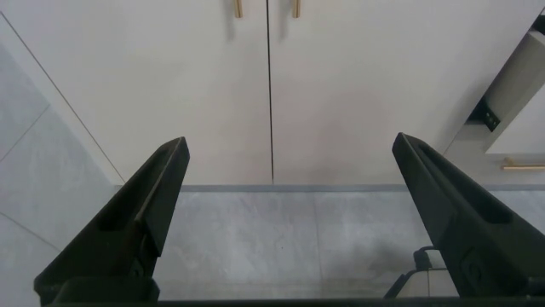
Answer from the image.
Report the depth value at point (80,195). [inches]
Looking through the camera, point (80,195) is about 23.1 in away.

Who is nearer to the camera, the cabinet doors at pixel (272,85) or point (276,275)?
For the cabinet doors at pixel (272,85) versus point (276,275), closer to the camera is the cabinet doors at pixel (272,85).

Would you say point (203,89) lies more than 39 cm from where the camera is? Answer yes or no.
yes

